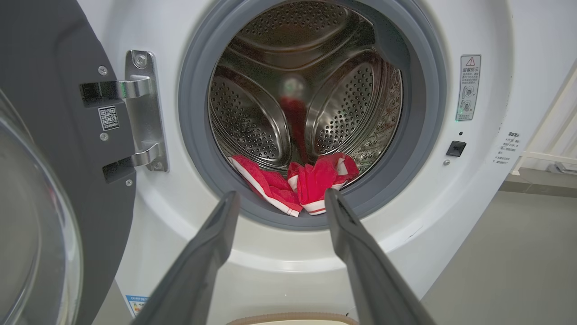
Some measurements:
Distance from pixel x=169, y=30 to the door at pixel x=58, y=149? Around 5.6 inches.
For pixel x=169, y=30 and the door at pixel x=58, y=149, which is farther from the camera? Pixel x=169, y=30.
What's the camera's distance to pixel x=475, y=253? Around 29.5 inches.
